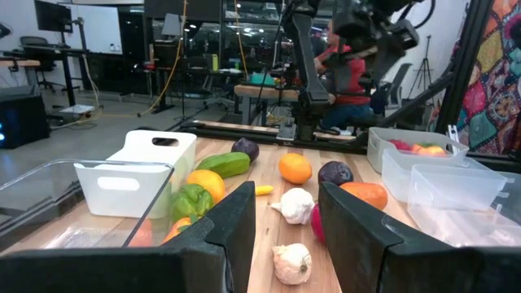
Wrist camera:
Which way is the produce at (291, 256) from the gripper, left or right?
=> Right
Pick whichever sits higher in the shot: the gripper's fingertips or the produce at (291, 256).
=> The gripper's fingertips
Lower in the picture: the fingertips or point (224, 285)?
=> Point (224, 285)
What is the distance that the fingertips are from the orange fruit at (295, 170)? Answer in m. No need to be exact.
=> 0.42 m
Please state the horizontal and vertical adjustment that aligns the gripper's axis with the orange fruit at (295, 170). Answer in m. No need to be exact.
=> 0.05 m right, then 0.16 m down
